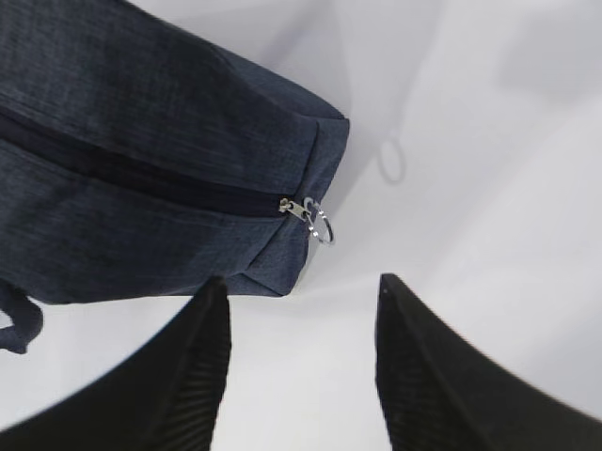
<question>Please tell me the depth of the bag at 142,188 as seen from the camera. Report lengths in millimetres.</question>
<answer>I'd estimate 166 mm.</answer>
<question>Given the point at 442,316 and the point at 76,31, return the one farther from the camera.</question>
<answer>It would be the point at 442,316.</answer>
<question>Compute the depth of the point at 65,240 in camera coordinates. Report lengths in millimetres.</question>
<answer>162 mm or so.</answer>
